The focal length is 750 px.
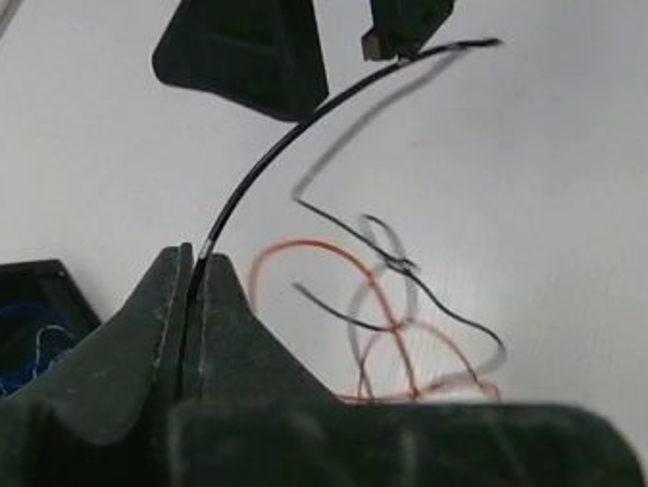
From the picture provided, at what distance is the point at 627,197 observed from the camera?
1.777 ft

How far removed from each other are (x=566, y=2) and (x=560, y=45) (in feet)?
0.143

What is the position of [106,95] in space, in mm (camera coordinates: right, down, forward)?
(-203, -138, 678)

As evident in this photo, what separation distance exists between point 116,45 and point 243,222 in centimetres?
25.2

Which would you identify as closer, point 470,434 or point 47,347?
point 470,434

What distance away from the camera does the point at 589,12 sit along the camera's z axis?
613 millimetres

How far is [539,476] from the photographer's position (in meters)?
0.034

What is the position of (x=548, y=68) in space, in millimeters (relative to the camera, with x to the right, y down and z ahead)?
(173, -136, 598)

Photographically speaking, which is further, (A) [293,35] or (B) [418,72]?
(B) [418,72]

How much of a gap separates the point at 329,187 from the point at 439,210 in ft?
0.280

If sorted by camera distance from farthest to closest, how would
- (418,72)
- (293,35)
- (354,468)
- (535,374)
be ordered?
1. (418,72)
2. (535,374)
3. (293,35)
4. (354,468)

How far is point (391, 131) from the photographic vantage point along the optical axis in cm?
60.0

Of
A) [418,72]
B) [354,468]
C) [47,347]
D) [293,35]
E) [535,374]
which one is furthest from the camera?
[418,72]

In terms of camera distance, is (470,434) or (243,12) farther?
(243,12)

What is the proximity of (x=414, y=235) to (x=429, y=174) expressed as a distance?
0.052m

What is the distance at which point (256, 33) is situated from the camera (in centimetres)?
23.9

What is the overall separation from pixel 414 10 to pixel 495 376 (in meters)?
0.320

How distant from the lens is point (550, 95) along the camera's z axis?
1.928 feet

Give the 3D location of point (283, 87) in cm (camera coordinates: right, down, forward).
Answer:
(-1.3, -5.0, 24.0)

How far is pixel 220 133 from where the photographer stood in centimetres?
63.2

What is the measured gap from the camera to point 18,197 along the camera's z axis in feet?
2.120

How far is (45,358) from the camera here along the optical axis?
1.834ft

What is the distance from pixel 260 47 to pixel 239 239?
0.352m
